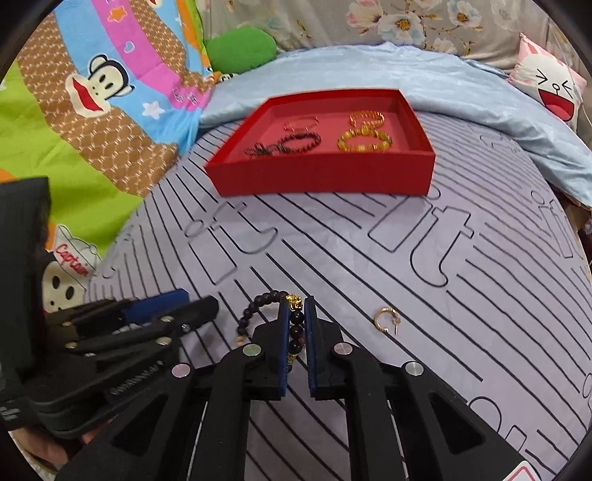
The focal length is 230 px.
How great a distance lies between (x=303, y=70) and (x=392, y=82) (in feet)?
1.014

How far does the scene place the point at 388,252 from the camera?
179 mm

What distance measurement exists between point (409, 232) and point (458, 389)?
136 millimetres

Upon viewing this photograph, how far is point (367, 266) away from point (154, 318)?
0.155 meters

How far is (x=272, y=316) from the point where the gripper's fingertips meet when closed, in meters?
0.046

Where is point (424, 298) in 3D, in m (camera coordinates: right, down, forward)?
(0.095, 0.037, 0.149)

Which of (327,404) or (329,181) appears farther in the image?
(329,181)

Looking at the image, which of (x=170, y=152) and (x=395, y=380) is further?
(x=170, y=152)

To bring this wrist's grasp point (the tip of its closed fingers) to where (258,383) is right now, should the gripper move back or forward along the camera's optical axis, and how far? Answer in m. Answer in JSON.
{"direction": "back", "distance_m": 0.066}

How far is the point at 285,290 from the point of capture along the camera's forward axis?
18.0 cm

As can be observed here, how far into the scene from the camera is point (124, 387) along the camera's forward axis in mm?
57

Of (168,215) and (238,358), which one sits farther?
(168,215)

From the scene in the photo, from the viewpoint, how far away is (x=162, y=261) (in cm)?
23.3

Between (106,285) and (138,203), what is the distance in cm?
18.1

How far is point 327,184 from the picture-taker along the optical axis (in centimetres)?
22.4

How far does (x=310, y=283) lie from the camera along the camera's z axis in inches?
7.06

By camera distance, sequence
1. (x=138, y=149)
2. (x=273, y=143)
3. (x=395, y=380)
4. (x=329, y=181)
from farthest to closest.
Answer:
(x=138, y=149)
(x=273, y=143)
(x=329, y=181)
(x=395, y=380)

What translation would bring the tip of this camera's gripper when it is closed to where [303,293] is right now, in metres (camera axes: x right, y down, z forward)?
(0.004, -0.002, 0.047)

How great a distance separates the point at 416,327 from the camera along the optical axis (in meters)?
0.139

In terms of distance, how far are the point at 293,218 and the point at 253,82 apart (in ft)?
1.901

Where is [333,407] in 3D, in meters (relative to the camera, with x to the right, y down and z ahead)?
(0.023, 0.102, 0.121)

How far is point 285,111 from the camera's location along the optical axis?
382 mm

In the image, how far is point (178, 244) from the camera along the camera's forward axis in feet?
0.797

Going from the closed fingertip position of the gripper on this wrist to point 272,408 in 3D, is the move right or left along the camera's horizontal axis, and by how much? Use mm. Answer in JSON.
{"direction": "left", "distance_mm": 18}

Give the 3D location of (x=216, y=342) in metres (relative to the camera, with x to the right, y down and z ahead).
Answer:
(-0.065, 0.075, 0.165)

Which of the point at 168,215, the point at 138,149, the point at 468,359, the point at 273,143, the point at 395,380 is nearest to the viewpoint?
the point at 395,380

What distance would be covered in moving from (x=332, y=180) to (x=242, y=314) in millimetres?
150
